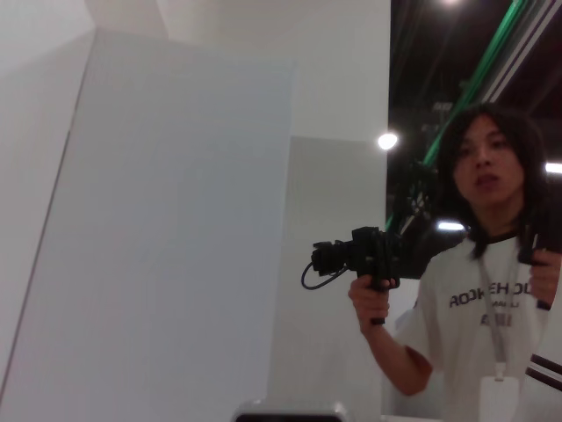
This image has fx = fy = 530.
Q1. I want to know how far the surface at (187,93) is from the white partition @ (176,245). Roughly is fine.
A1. Approx. 29 centimeters

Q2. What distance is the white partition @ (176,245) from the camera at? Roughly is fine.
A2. Approx. 88 centimeters

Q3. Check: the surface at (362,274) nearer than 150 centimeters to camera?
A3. Yep

